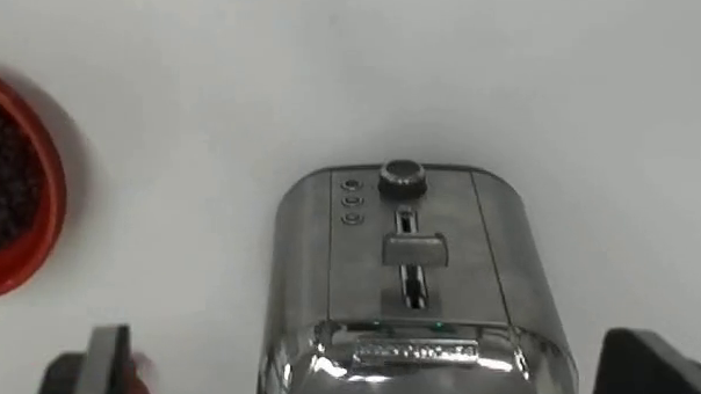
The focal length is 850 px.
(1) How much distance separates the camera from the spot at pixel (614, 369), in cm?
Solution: 16.4 centimeters from the camera.
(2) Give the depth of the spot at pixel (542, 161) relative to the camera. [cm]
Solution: I'd estimate 55.9 centimeters.
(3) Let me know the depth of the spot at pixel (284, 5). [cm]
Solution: Roughly 52.0 centimeters from the viewpoint.
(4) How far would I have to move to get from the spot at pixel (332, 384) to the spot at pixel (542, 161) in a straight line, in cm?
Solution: Best guess: 23.0 centimeters.
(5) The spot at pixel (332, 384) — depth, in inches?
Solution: Roughly 15.7 inches.
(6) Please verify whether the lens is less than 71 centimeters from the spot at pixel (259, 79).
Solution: Yes.
